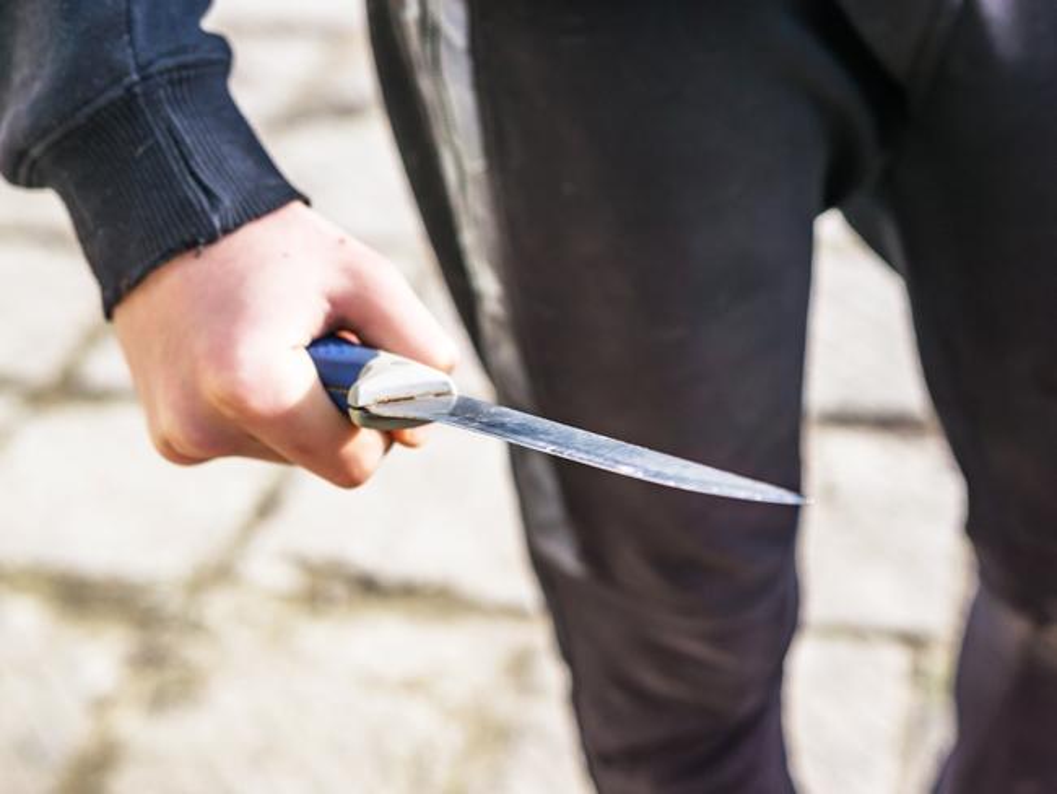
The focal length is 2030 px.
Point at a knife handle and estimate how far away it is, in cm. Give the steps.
Position in the image: (374, 381)
Edges: (313, 362), (452, 399)
Size in the image = √((452 − 313)² + (399 − 362)²) = 144 px
Physical size ≈ 5.0 cm
Depth = focal length × physical size / size in the image = 2030 × 5.0 / 144 = 70.5 cm
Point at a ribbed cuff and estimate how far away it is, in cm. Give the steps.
Position in the image: (160, 176)
Edges: (75, 222), (247, 124)
Size in the image = √((247 − 75)² + (222 − 124)²) = 198 px
Physical size ≈ 7.4 cm
Depth = focal length × physical size / size in the image = 2030 × 7.4 / 198 = 75.9 cm
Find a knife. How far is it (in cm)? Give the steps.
Position in the image: (439, 401)
Edges: (317, 366), (800, 503)
Size in the image = √((800 − 317)² + (503 − 366)²) = 502 px
Physical size ≈ 17.3 cm
Depth = focal length × physical size / size in the image = 2030 × 17.3 / 502 = 70.0 cm
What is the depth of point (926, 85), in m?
0.811
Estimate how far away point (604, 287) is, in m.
0.844
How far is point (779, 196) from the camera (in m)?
0.831
